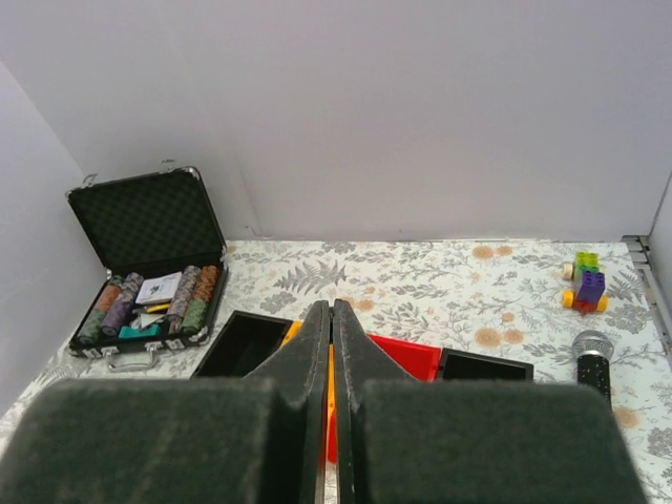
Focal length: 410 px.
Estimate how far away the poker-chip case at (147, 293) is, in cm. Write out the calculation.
True size ≈ 38.6 cm
Opposite edges: (146, 174), (148, 368)
Size in the image = sqrt((148 - 146)^2 + (368 - 174)^2) = 194 px
Distance from the camera = focal length * true size / size in the image = 410 * 38.6 / 194 = 81.6 cm
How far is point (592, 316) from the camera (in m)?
0.661
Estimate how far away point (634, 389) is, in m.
0.565
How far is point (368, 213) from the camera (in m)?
0.882
